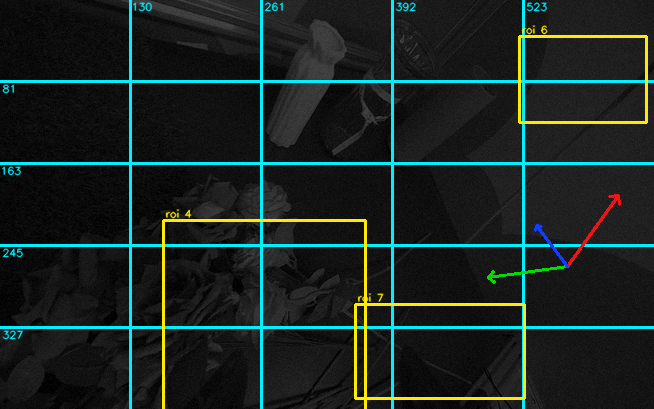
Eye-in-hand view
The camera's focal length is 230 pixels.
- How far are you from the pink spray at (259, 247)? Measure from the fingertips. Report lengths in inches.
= 7.5
